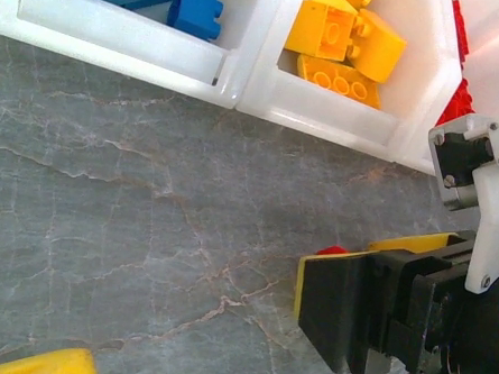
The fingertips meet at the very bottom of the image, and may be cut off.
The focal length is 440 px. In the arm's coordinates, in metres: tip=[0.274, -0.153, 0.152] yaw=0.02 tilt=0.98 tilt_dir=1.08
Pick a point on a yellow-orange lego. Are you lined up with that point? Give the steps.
Yellow-orange lego: at (335, 76)
Going straight down, the gripper lands at: (133, 373)
Offset right in the image ≈ 0.105 m
Offset up in the image ≈ 0.191 m
Image right, in the arm's axes = (cos(yaw), sin(yaw)) = (cos(0.02), sin(0.02)) = (1.000, 0.020)
Image up, in the arm's axes = (-sin(yaw), cos(yaw)) = (-0.020, 1.000)
Move = offset right · image right + offset up · image up = 0.105 · (1.000, 0.020) + 0.191 · (-0.020, 1.000) = (0.101, 0.193) m
Goal = tip + move = (0.274, -0.153) + (0.101, 0.193) = (0.375, 0.040) m
Distance to move = √(0.101² + 0.193²) = 0.218 m
Lined up (within 0.02 m)? 0.218 ≥ 0.02, so no
